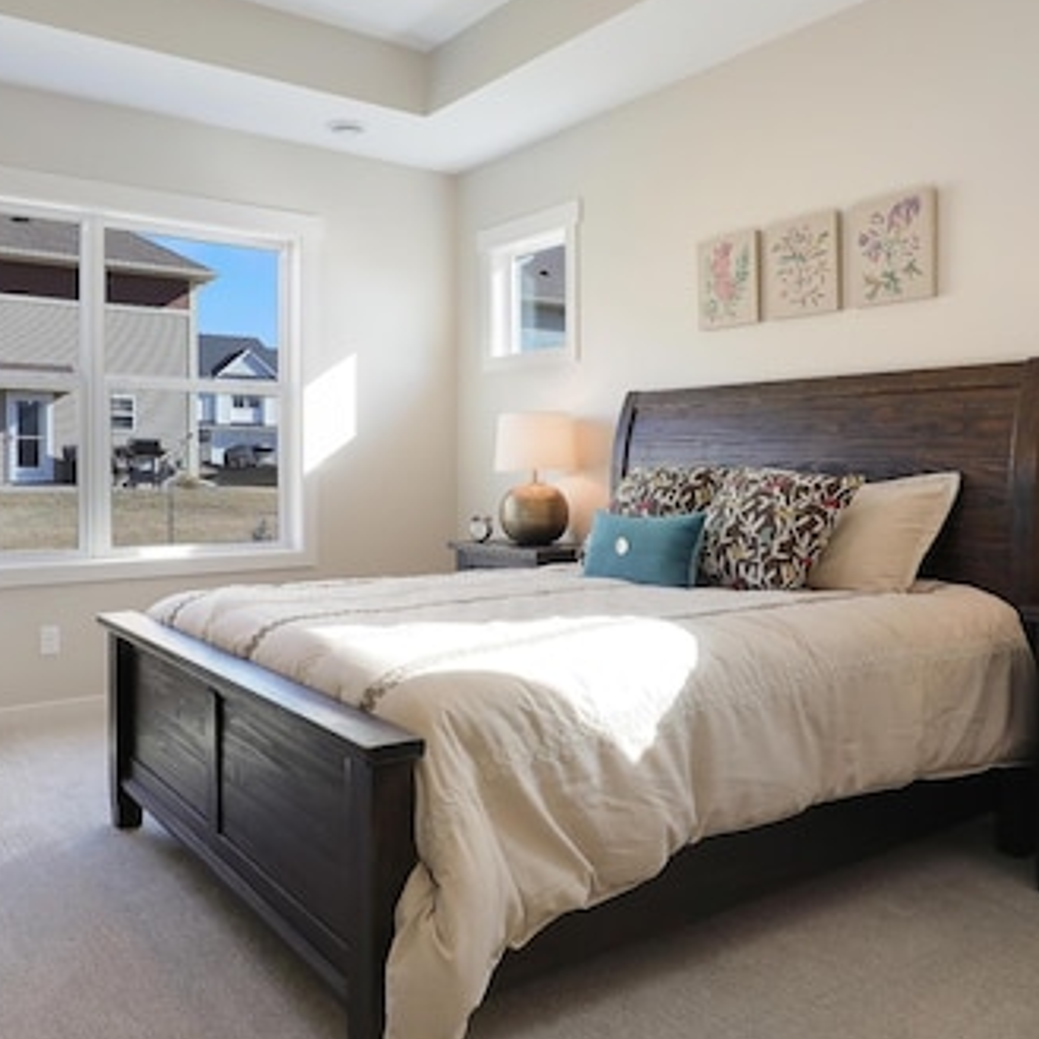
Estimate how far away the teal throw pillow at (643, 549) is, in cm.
327.7
